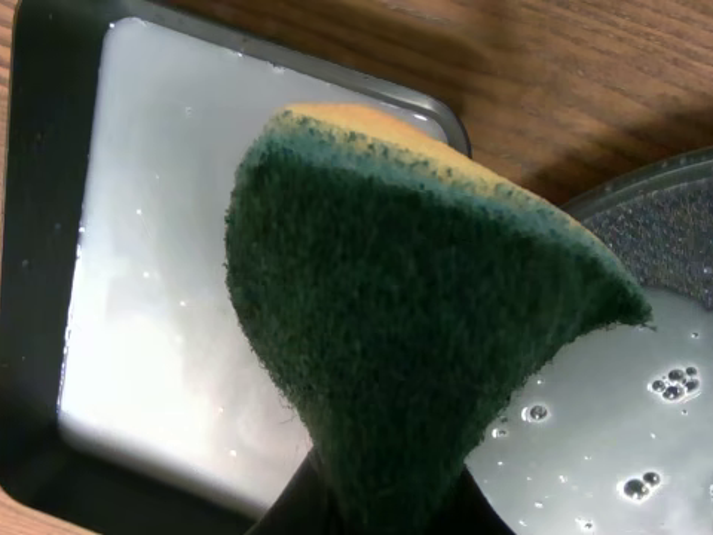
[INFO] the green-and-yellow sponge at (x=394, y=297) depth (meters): 0.063
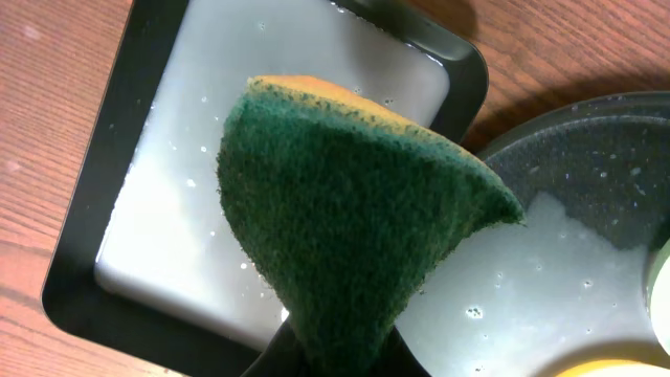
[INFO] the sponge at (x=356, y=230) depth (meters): 0.065
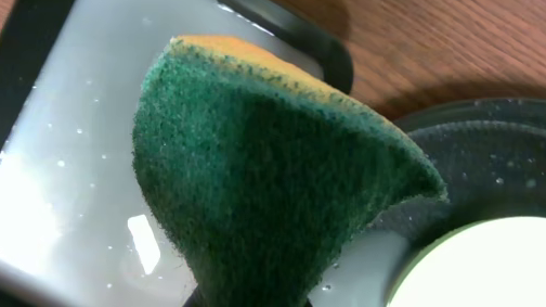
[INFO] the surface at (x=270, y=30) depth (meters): 0.233
